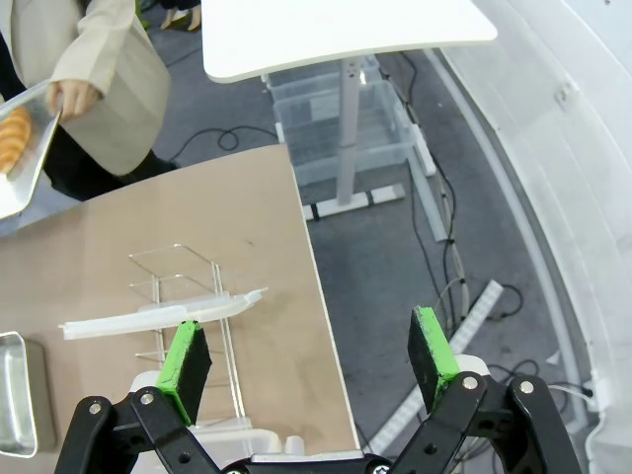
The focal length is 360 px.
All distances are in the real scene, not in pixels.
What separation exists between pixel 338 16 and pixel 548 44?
0.834 meters

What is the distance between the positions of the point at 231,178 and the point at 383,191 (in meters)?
1.044

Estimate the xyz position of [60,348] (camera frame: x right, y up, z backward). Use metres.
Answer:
(-0.374, -0.151, -0.416)

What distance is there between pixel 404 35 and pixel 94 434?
2.308 ft

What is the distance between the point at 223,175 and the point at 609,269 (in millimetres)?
1218

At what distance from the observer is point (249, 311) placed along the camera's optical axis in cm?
42.1

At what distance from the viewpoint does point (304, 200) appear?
4.754 ft

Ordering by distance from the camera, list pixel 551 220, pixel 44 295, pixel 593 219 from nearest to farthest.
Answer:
pixel 44 295 < pixel 593 219 < pixel 551 220

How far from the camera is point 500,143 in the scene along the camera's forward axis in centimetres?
143.7

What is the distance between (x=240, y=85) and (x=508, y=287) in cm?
154.7

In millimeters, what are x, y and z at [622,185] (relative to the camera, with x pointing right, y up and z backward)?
(935, 181, -796)

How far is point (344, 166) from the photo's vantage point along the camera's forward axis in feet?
3.764

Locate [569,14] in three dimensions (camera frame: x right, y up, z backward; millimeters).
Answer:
(784, 714, -736)

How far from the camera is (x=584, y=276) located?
106.5cm

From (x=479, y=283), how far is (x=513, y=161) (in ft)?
1.871

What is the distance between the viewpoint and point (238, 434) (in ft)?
1.164

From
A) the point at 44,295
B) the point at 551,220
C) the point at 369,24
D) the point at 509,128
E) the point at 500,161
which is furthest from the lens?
the point at 500,161

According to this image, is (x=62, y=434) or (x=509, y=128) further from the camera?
(x=509, y=128)

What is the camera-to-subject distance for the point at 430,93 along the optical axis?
161.8 centimetres

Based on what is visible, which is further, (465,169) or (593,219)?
(465,169)

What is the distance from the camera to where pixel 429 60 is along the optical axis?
5.573 feet

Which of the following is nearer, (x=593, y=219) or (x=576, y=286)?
(x=593, y=219)

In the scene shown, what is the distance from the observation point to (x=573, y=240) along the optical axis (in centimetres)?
109.7
